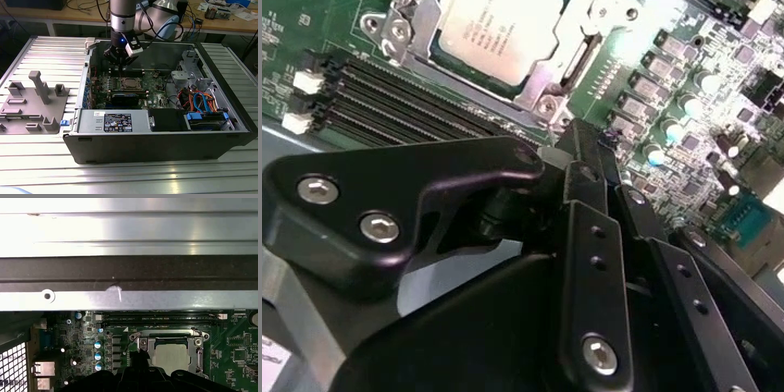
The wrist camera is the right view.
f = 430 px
| distance from point (567, 253) to the cpu cover near (566, 75) (cm) | 12 |
| the cpu cover near (566, 75) distance from lens (cm) | 18 |
| point (310, 263) ↔ point (548, 365) distance (cm) | 4 |
| camera range to point (567, 253) (cm) | 8 |
| depth reading for point (607, 113) (cm) | 20 |
| closest to lens, point (310, 263) or point (590, 11) | point (310, 263) |
